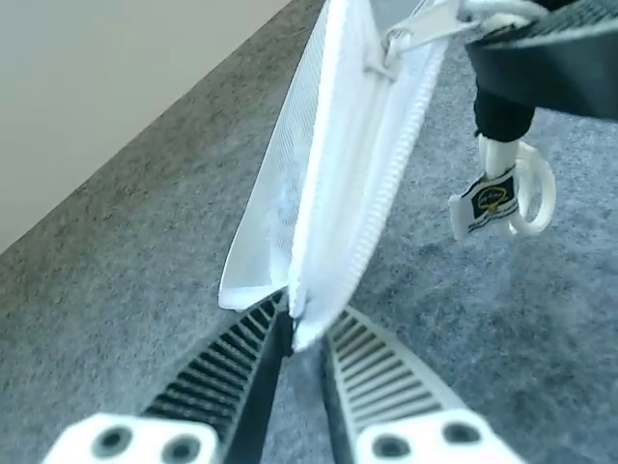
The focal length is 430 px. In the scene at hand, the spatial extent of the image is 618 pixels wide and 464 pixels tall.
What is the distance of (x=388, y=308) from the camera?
0.756 ft

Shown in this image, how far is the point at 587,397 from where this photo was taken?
17.7 centimetres

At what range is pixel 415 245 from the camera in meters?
0.243

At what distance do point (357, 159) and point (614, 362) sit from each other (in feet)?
0.510

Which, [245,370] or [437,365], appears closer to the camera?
[245,370]

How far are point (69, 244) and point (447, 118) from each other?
321mm

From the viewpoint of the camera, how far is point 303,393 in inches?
8.86

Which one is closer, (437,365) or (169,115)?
(437,365)

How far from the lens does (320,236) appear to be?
3.89 inches

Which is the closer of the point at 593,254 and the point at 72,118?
the point at 593,254

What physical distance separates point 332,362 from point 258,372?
0.017 m

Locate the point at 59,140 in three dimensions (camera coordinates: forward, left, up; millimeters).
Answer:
(394, 224, 81)

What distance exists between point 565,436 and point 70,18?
42.1 centimetres

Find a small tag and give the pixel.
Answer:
[485,203]

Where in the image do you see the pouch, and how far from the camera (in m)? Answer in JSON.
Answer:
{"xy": [328, 164], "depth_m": 0.100}

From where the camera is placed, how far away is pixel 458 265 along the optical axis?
0.747 ft

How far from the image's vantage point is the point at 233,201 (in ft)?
1.057

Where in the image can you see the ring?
[536,193]

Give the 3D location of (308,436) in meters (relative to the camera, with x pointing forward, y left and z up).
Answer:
(0.213, 0.000, -0.100)

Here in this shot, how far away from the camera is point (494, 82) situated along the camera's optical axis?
110 millimetres
